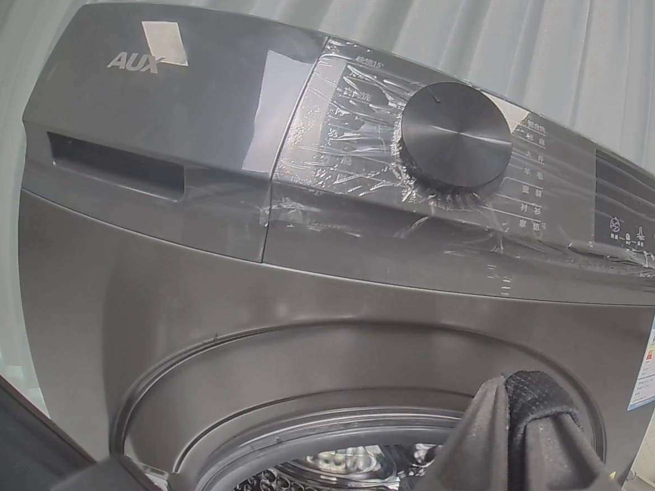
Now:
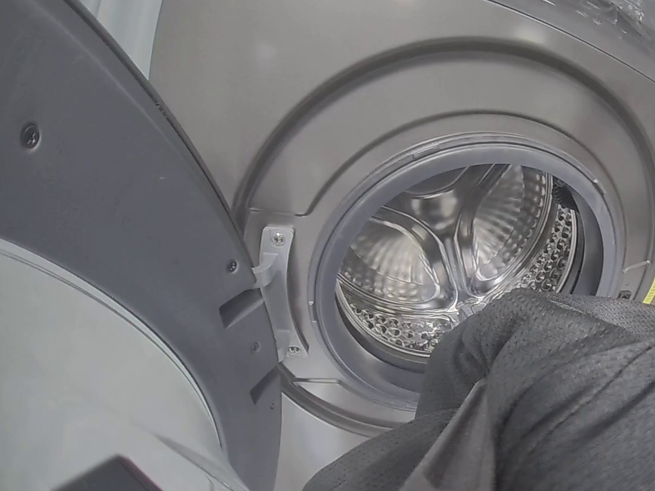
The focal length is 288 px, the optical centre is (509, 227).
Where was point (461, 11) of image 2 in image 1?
[265, 288]
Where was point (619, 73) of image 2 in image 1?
[515, 312]
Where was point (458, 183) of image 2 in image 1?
hidden
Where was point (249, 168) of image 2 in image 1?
[114, 428]
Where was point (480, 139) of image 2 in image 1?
[329, 427]
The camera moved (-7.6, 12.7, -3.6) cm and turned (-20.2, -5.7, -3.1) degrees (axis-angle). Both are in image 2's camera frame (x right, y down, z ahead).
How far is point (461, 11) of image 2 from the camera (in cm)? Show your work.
In image 1: (265, 288)
Lens distortion: too large to triangulate
Depth ≈ 16.4 cm
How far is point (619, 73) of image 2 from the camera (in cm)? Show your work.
In image 1: (515, 312)
Lens distortion: too large to triangulate
Depth ≈ 22.6 cm
